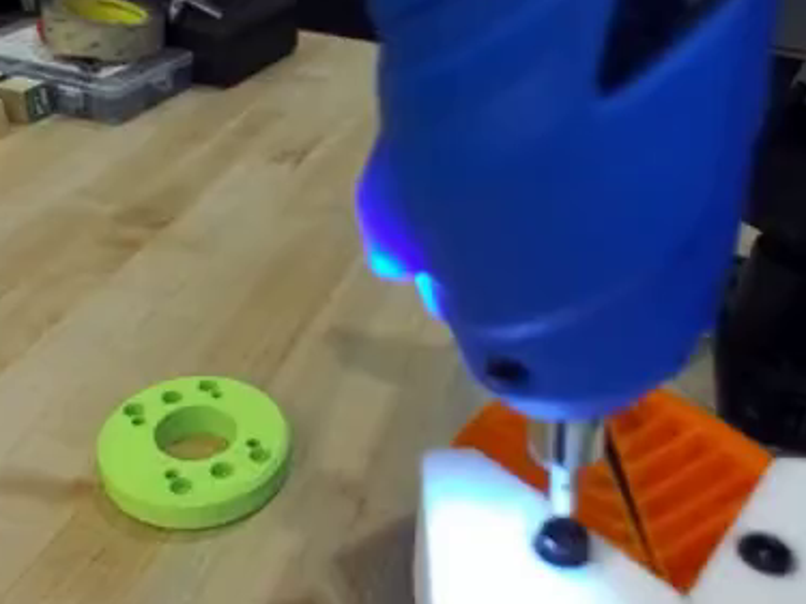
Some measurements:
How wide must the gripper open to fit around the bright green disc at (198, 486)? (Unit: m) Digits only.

0.086

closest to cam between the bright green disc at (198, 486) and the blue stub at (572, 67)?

blue stub

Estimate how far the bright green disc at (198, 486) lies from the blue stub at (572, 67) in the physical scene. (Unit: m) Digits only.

0.300

